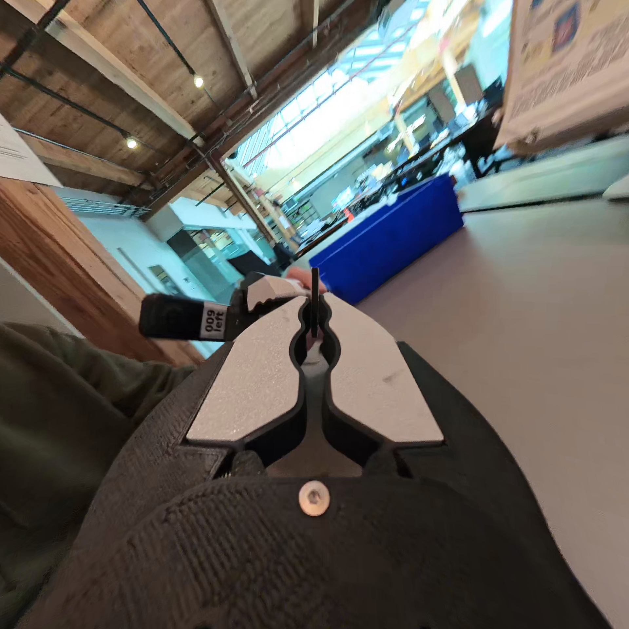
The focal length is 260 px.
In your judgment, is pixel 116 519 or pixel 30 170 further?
pixel 30 170

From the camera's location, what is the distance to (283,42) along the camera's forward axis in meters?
4.147

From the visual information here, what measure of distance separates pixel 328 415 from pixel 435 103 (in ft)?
10.362

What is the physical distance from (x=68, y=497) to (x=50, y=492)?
0.062 ft

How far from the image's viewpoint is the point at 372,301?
18.23 inches

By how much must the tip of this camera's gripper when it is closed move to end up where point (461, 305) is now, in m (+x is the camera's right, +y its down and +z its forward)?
(0.162, -0.002, 0.147)

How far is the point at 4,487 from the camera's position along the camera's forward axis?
0.849 ft

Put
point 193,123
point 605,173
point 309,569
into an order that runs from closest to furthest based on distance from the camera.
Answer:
point 309,569 < point 605,173 < point 193,123

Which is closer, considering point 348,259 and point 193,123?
point 348,259

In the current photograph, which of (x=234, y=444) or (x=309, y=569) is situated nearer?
(x=309, y=569)

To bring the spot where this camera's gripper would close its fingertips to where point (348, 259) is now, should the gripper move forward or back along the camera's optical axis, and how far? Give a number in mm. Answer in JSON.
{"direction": "forward", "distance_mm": 327}

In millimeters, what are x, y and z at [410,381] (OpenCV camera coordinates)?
(29, 20, 80)

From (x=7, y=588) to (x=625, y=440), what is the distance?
44.1 centimetres

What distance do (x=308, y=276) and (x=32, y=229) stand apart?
37.57 inches

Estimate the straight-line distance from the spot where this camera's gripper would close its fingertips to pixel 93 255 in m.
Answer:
1.033

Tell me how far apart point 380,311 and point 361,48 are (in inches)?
261.83

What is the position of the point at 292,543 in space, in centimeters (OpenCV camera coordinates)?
(-0.4, 3.8, 4.4)

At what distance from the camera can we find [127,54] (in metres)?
2.826

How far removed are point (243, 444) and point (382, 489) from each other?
0.033 m

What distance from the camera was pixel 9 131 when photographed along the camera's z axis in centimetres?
84.8

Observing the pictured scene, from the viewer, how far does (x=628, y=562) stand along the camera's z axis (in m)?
0.095

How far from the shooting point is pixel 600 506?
0.110 meters

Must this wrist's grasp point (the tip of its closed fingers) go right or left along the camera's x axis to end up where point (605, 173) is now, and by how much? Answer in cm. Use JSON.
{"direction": "right", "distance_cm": 37.3}

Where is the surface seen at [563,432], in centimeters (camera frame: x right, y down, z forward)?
(13.1, 6.2, 13.8)

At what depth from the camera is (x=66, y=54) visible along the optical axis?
8.095ft

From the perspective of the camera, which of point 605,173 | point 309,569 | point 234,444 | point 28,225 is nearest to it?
point 309,569

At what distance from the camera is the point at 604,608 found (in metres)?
0.090
